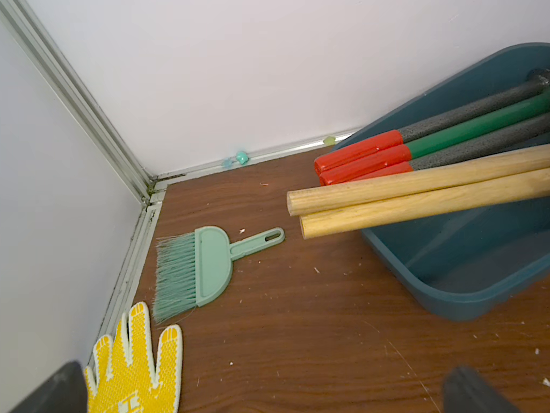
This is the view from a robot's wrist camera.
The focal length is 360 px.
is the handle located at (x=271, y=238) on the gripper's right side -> Yes.
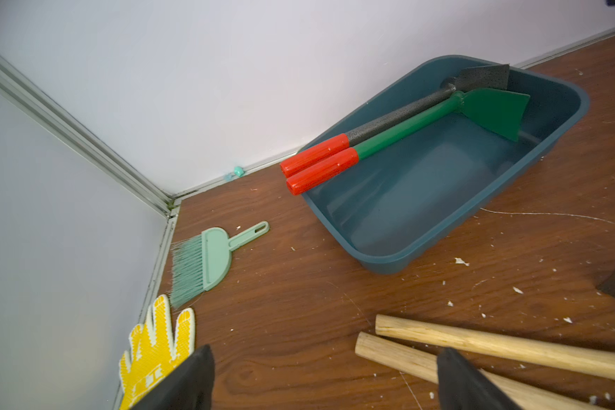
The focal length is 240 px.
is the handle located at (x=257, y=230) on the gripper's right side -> No.
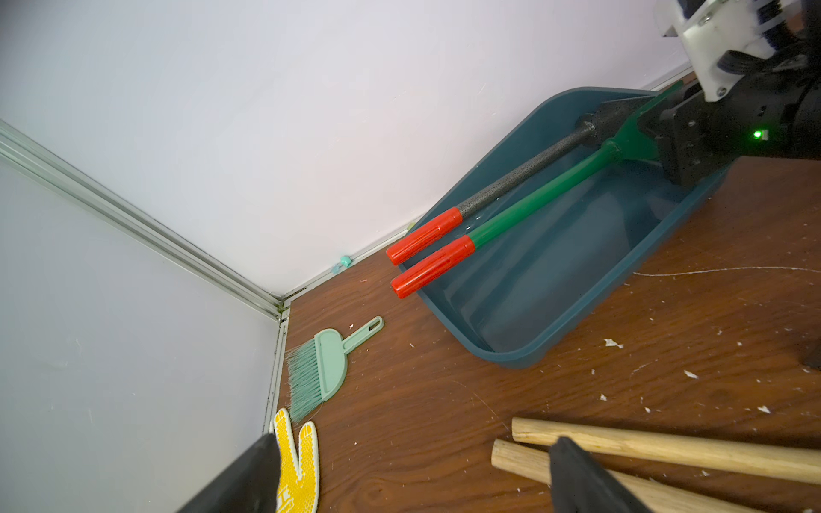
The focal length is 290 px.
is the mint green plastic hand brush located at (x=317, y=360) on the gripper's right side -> No.
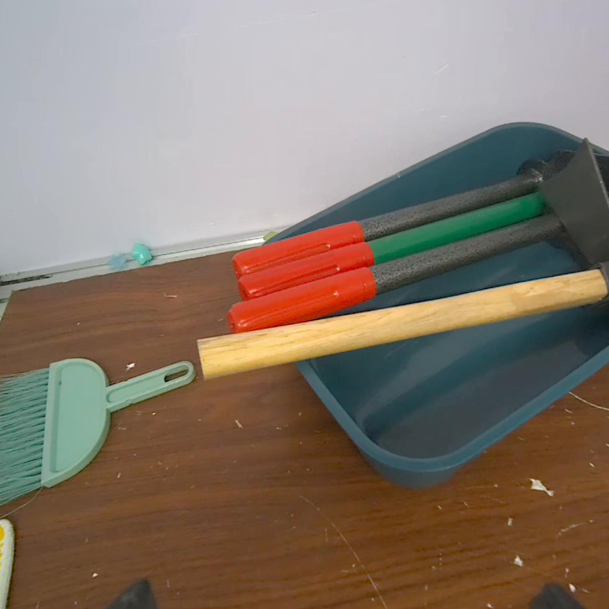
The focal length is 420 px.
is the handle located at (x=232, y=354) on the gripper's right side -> No.
